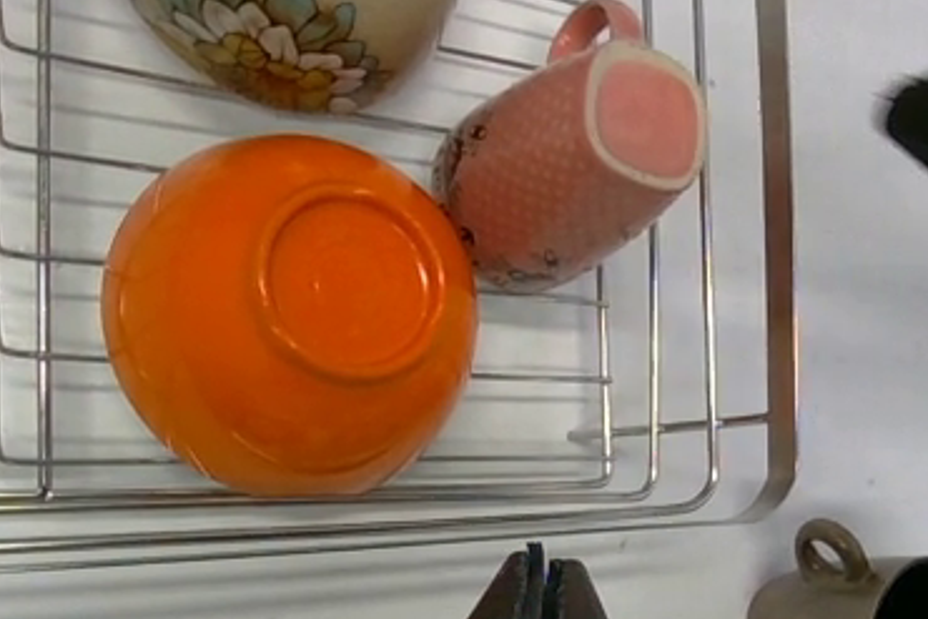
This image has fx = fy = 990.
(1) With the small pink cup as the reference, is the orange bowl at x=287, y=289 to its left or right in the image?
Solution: Left.
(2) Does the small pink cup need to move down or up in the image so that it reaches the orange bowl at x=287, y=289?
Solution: Down.
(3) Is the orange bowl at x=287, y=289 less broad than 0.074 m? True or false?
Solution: False.
